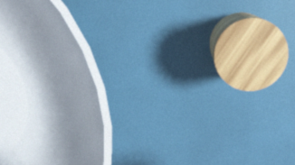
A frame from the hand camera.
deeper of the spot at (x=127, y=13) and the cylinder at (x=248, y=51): the spot at (x=127, y=13)
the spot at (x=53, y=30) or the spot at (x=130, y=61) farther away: the spot at (x=130, y=61)
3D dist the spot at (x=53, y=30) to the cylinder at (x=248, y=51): 8.2 cm
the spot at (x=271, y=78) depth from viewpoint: 15.1 cm
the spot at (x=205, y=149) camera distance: 19.9 cm
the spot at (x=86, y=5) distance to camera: 18.7 cm
